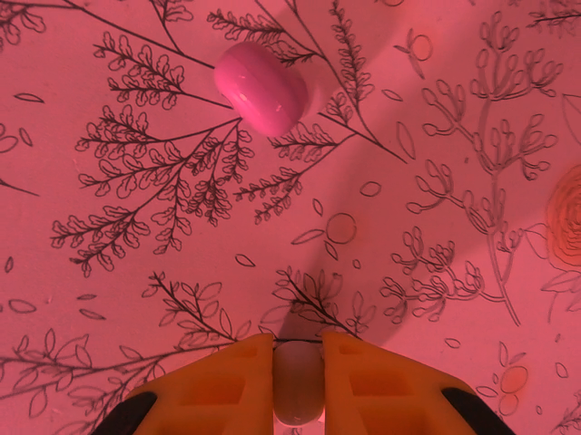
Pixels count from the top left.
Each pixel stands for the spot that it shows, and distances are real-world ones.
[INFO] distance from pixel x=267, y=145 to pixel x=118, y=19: 4.2 cm
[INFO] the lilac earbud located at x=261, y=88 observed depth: 7.3 cm
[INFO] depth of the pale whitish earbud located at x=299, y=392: 8.6 cm
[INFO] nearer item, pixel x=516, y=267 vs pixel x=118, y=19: pixel x=118, y=19
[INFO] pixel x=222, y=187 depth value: 8.7 cm
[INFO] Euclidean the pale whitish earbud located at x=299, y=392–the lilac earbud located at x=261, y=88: 7.1 cm
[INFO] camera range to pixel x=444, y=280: 11.3 cm
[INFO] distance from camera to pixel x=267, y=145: 8.9 cm
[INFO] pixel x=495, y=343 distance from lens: 12.4 cm
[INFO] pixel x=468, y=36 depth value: 10.2 cm
